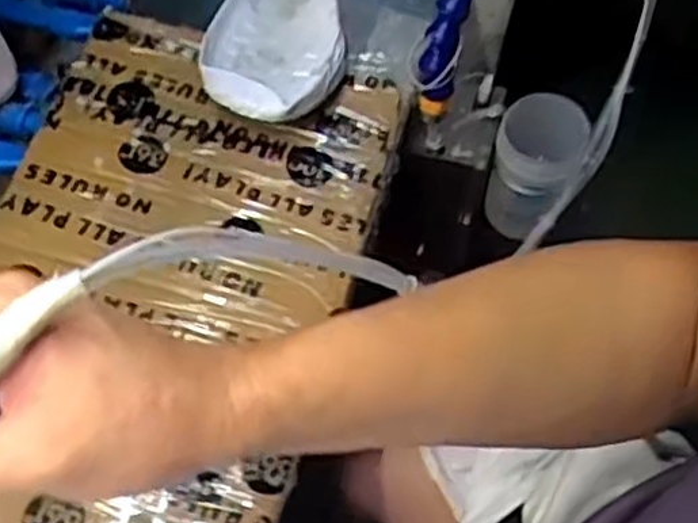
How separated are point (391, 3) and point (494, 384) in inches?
17.63

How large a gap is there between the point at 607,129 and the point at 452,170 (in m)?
0.154

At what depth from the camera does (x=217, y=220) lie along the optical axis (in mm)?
621

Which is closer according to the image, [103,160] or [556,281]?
[556,281]

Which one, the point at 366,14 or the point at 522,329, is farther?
the point at 366,14

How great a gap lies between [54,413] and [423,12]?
52.9 cm

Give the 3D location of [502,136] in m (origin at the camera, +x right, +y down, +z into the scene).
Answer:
(0.125, -0.102, 0.745)

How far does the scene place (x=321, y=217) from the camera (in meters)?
0.628

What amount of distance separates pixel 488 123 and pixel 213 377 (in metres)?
0.482

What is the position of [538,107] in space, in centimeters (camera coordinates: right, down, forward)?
(15.6, -12.6, 75.0)

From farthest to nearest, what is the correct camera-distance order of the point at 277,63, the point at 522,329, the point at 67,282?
the point at 277,63
the point at 522,329
the point at 67,282

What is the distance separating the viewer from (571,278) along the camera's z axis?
1.225 ft

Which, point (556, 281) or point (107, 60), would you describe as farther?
point (107, 60)

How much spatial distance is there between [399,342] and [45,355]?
128 mm

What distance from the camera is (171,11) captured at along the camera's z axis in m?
0.740

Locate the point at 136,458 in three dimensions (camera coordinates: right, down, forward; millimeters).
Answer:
(-68, 63, 293)

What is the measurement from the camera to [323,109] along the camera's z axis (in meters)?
0.672

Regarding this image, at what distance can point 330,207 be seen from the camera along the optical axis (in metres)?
0.630

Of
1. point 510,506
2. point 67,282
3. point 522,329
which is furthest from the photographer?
point 510,506

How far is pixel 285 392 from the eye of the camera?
0.323 meters

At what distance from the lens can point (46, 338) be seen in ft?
0.960

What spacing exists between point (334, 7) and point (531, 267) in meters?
0.377

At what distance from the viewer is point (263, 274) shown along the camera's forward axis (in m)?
0.600
